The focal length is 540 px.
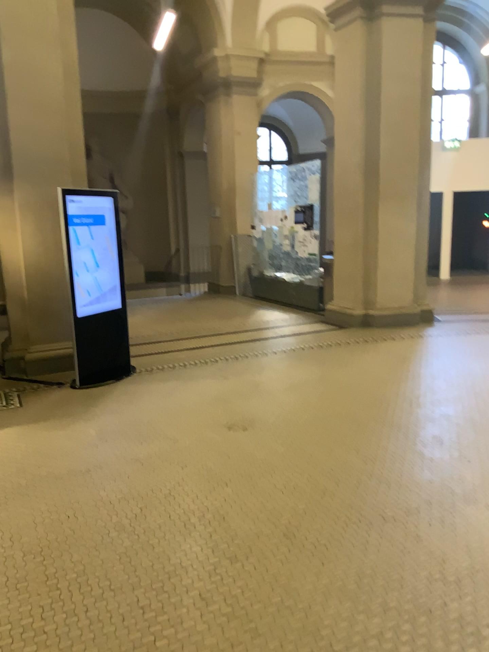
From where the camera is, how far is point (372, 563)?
2.36m

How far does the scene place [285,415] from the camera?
4156 millimetres

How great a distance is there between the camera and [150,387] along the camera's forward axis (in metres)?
4.96

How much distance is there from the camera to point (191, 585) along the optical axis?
2248 millimetres

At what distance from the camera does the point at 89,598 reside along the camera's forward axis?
7.17 ft

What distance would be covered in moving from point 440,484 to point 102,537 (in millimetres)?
1858

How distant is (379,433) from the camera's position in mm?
3770

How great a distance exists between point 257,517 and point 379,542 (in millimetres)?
612

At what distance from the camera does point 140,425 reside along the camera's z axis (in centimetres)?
404

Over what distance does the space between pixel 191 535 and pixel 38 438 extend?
5.71ft

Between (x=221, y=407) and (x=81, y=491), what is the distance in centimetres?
154

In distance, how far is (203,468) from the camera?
3.30 m

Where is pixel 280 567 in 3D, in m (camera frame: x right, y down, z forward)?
(0.16, 1.08, 2.34)

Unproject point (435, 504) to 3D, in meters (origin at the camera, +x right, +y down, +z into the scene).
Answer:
(1.01, 0.97, 2.83)

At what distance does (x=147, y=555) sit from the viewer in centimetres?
246

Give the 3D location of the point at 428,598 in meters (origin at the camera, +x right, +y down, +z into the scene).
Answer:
(0.73, 1.11, 2.13)
